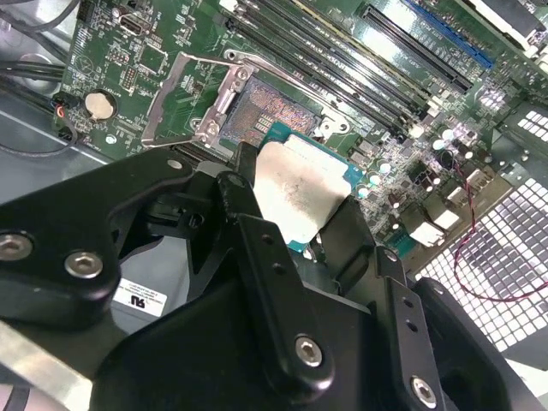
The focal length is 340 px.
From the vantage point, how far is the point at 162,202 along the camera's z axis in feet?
0.333

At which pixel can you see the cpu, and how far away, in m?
[300, 193], 0.148 m

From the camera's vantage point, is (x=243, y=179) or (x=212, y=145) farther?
(x=212, y=145)

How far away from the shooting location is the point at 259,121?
0.817ft

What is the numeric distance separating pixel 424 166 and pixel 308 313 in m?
0.234

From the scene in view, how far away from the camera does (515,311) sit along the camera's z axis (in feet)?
0.647

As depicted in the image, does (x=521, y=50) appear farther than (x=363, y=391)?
Yes

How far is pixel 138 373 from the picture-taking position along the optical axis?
5.3 cm

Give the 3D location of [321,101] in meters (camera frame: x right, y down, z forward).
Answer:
(0.035, -0.073, 0.241)

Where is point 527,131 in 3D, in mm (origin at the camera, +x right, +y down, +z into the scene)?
(169, -48, 223)

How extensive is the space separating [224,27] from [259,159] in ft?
0.419

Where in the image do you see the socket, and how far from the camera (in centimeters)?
(257, 116), 24.7 centimeters

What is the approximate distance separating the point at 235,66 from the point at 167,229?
160 millimetres

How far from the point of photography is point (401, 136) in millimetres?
241

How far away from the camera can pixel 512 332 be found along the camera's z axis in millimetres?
193

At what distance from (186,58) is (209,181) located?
93mm

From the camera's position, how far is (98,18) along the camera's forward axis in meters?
0.218

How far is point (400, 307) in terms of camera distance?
9.0 cm

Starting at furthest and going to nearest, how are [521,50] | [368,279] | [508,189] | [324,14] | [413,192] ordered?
1. [413,192]
2. [508,189]
3. [324,14]
4. [521,50]
5. [368,279]
